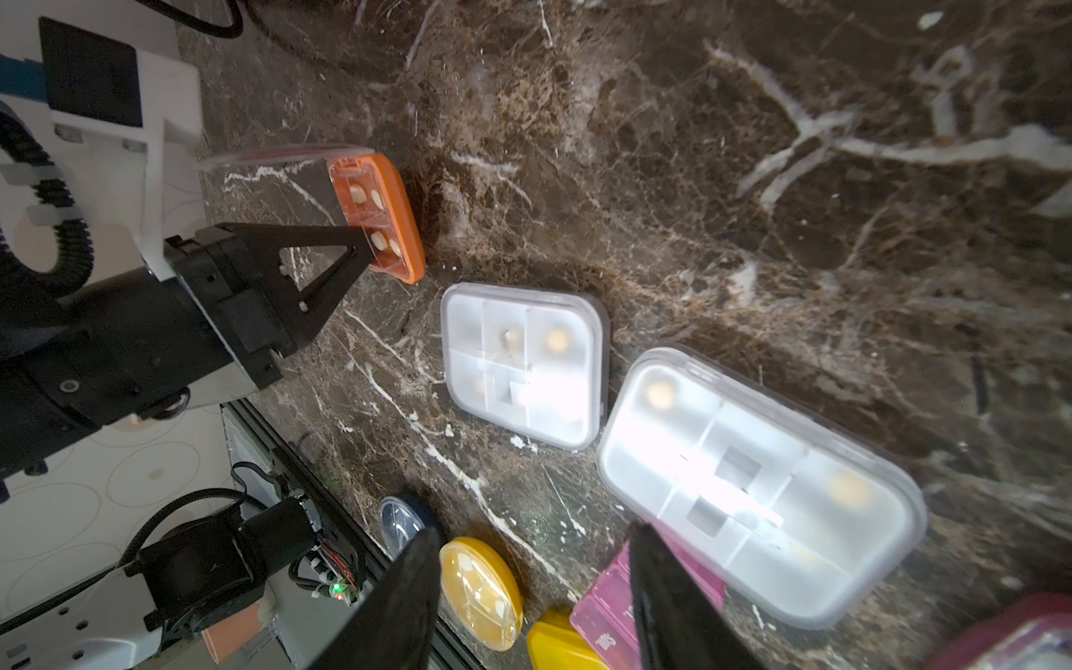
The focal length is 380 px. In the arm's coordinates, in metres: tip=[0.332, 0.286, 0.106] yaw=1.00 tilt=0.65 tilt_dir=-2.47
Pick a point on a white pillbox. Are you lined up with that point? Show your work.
White pillbox: at (523, 367)
Where the gripper would land if it went straight down: (645, 422)
Gap right in the image ≈ -0.059 m
Gap up in the image ≈ 0.011 m
Image right, in the arm's axes = (cos(yaw), sin(yaw)) = (cos(1.00), sin(1.00)) = (0.540, 0.841)
Image up, in the arm's axes = (-sin(yaw), cos(yaw)) = (-0.841, 0.540)
Move = gap right × image right + gap up × image up = -0.059 × (0.540, 0.841) + 0.011 × (-0.841, 0.540) = (-0.041, -0.044) m
New position = tip + move = (0.332, 0.286) + (-0.041, -0.044) = (0.291, 0.242) m
Distance to move = √((-0.041)² + (-0.044)²) = 0.060 m
Lined up (within 0.02 m)? 0.060 ≥ 0.02, so no
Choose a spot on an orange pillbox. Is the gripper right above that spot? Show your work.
Orange pillbox: at (386, 213)
Where the gripper would land if it went straight down: (645, 422)
Gap right in the image ≈ -0.151 m
Gap up in the image ≈ 0.079 m
Image right, in the arm's axes = (cos(yaw), sin(yaw)) = (cos(1.00), sin(1.00)) = (0.540, 0.841)
Image up, in the arm's axes = (-sin(yaw), cos(yaw)) = (-0.841, 0.540)
Move = gap right × image right + gap up × image up = -0.151 × (0.540, 0.841) + 0.079 × (-0.841, 0.540) = (-0.148, -0.084) m
New position = tip + move = (0.332, 0.286) + (-0.148, -0.084) = (0.184, 0.202) m
Distance to move = √((-0.148)² + (-0.084)²) = 0.170 m
Lined up (within 0.02 m)? 0.170 ≥ 0.02, so no
